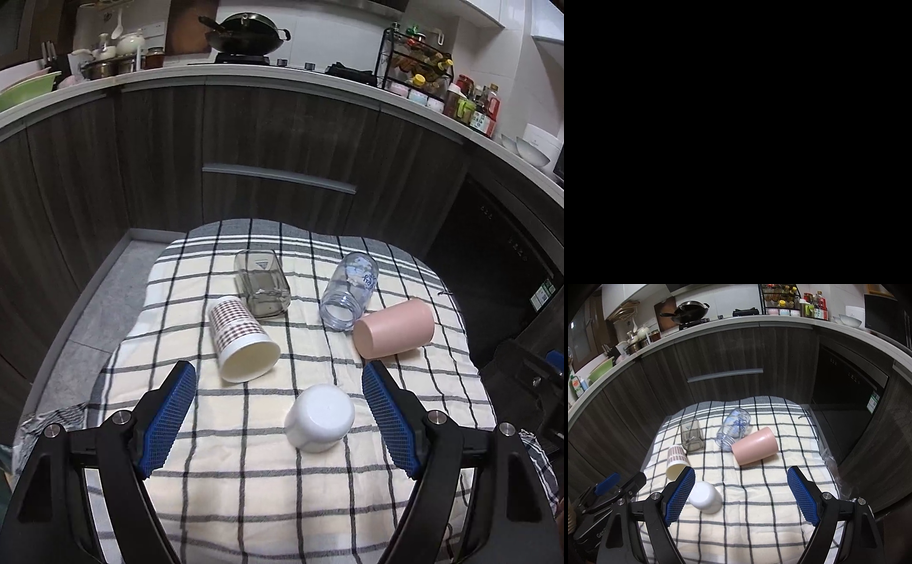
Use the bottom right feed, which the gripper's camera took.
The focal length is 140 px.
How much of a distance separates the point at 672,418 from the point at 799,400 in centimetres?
97.1

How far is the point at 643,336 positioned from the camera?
962mm

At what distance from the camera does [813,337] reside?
2.249 feet

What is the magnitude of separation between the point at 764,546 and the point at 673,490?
0.841 ft

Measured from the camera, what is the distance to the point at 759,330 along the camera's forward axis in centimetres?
71.7

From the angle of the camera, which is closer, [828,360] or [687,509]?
[687,509]

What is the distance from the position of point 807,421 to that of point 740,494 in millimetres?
323

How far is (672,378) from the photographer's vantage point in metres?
0.978

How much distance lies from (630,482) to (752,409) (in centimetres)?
45.6

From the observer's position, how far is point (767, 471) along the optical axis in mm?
328

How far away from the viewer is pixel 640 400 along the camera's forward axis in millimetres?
892

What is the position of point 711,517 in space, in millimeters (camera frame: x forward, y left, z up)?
(257, 66, -214)

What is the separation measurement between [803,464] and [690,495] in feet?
0.940

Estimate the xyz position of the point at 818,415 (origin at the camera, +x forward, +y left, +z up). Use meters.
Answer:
(0.919, -0.598, 0.076)

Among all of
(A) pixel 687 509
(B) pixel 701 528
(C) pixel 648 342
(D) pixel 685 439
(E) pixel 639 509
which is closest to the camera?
(E) pixel 639 509

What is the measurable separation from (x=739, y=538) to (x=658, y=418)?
1250mm

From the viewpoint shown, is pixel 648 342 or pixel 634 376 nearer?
pixel 634 376

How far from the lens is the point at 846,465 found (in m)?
0.542

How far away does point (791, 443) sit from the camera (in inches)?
15.03

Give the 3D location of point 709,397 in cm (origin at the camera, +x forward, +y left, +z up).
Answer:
(111.3, 25.4, 22.1)

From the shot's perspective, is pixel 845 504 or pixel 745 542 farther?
pixel 745 542

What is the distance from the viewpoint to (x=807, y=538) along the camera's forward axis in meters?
0.184

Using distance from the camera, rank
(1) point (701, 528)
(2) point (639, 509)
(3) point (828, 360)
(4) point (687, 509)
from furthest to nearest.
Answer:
(3) point (828, 360)
(4) point (687, 509)
(1) point (701, 528)
(2) point (639, 509)
